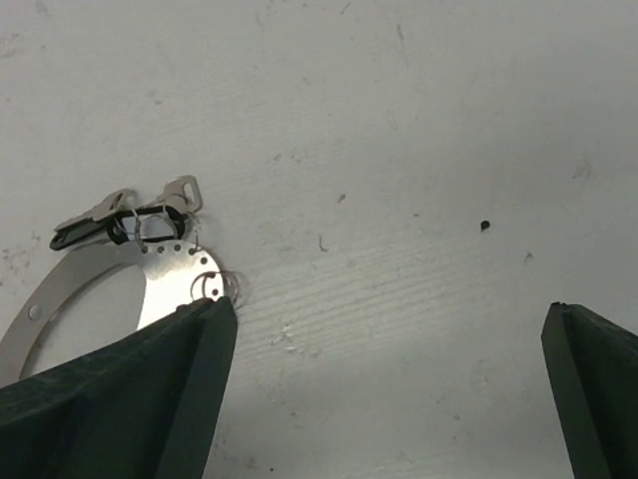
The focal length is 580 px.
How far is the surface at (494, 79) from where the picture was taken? about 31.2 centimeters
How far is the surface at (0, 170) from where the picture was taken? about 39.0 centimeters
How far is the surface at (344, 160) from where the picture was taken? about 32.8 centimeters
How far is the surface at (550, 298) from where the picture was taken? about 28.5 centimeters
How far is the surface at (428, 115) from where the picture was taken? about 31.9 centimeters
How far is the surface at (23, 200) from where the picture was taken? about 38.1 centimeters
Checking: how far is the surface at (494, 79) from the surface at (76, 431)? about 28.7 centimeters
